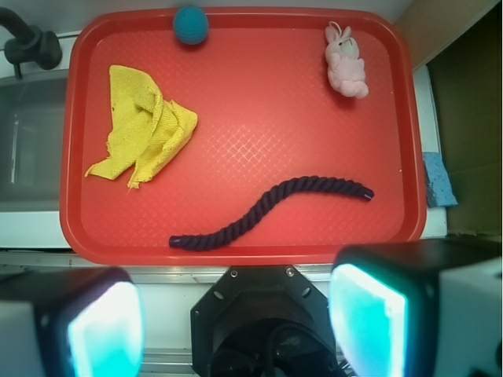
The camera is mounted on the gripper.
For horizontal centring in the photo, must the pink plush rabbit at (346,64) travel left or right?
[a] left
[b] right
a
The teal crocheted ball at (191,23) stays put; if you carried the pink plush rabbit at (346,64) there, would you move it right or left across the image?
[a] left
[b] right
a
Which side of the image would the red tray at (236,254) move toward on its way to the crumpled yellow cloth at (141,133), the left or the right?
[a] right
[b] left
b
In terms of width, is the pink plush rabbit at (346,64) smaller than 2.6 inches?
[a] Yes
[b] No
a
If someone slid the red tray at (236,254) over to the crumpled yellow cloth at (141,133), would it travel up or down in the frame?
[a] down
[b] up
b
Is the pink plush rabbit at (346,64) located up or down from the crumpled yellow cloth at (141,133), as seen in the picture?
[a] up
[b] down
a
